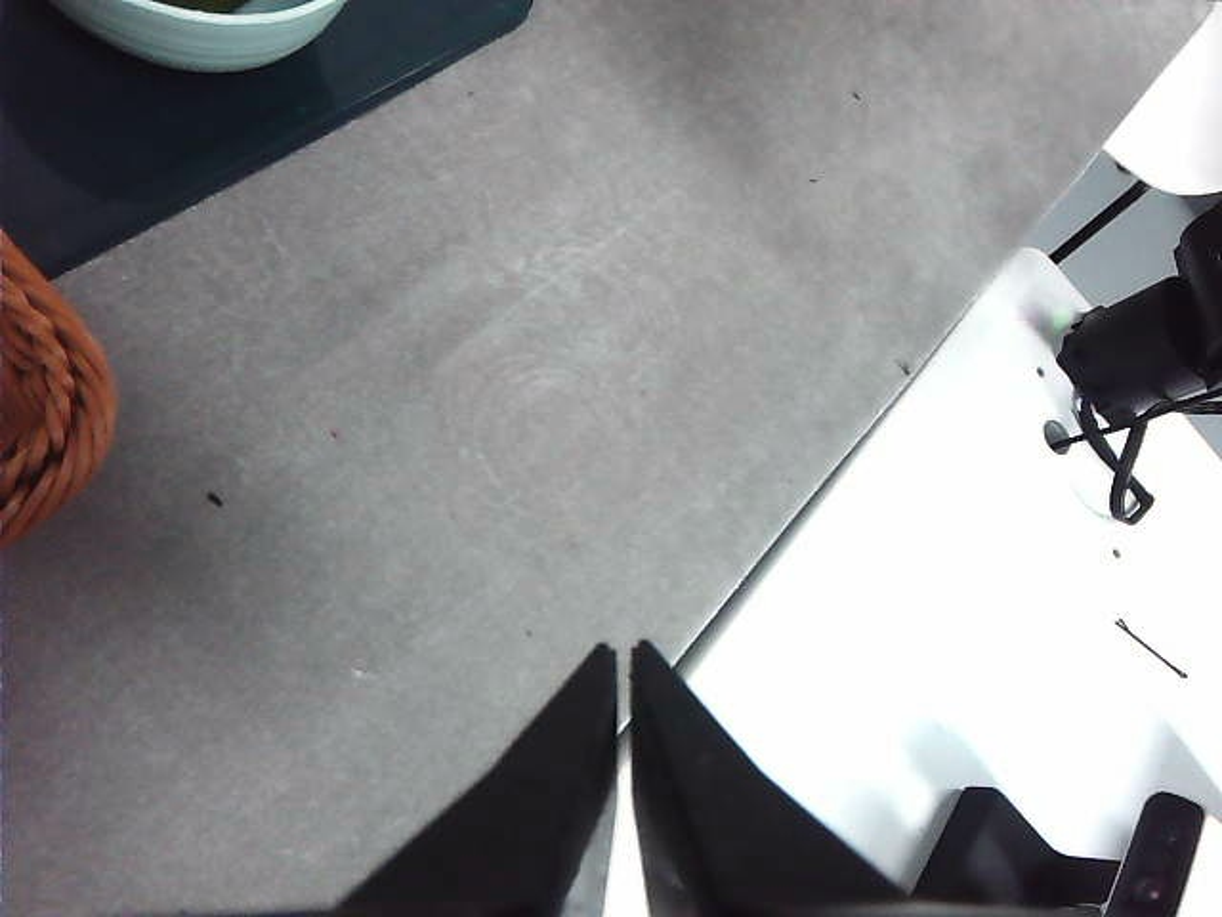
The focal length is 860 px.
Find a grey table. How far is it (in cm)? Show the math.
Pixel: (516, 381)
Edges: (363, 117), (715, 605)
Size in the image = √((715 − 363)² + (605 − 117)²) = 602 px
Physical size ≈ 23.6 cm
Distance from the camera = focal length × physical size ÷ size in the image = 860 × 23.6 ÷ 602 = 33.7 cm
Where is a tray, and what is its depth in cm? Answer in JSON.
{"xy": [117, 136], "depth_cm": 29.4}
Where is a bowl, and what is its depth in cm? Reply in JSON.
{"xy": [199, 29], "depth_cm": 28.3}
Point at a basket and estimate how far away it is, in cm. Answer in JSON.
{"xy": [37, 402], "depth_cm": 21.1}
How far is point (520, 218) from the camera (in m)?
0.36
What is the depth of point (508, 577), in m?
0.31
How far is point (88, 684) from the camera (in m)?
0.25
